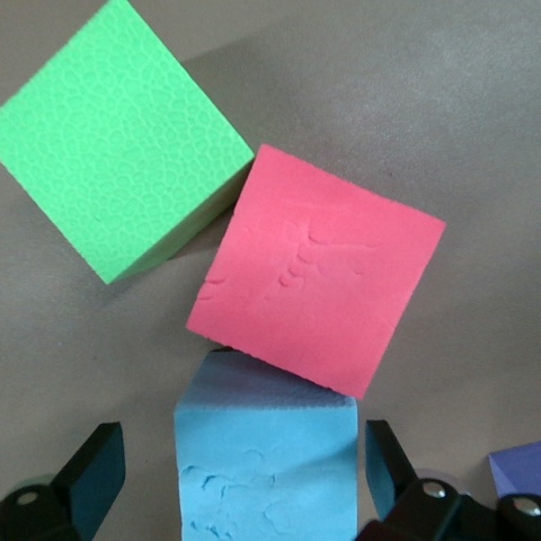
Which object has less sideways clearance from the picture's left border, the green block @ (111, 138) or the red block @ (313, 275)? the green block
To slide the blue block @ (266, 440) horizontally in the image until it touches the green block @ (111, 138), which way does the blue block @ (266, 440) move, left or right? left
